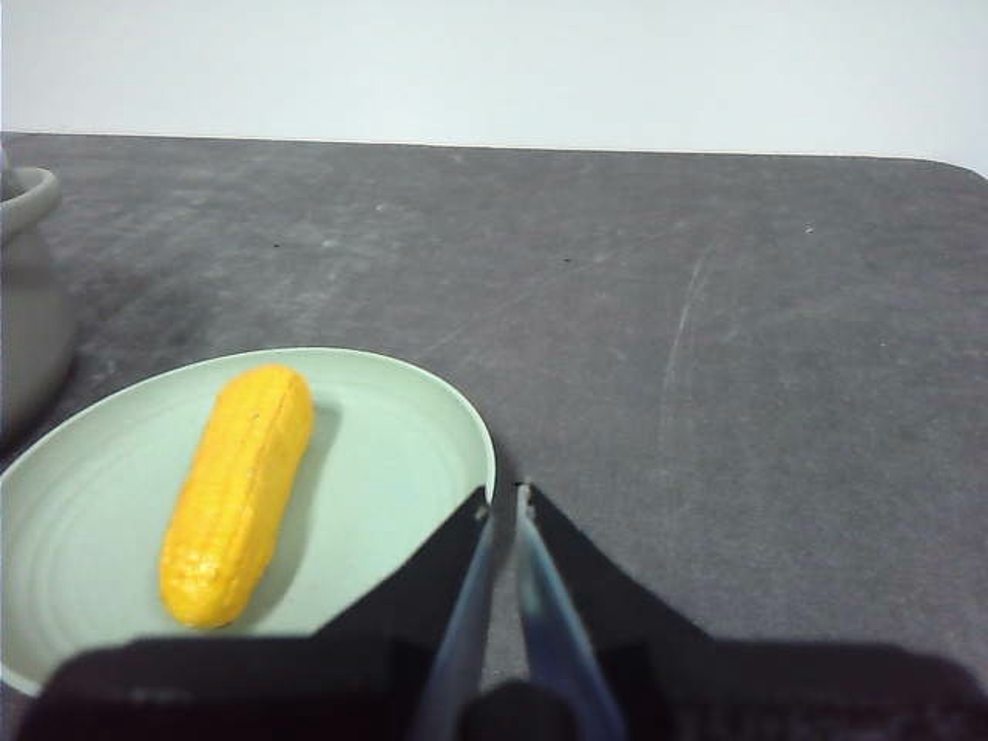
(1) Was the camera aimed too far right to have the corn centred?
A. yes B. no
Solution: A
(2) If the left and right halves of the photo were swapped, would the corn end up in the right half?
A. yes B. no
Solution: A
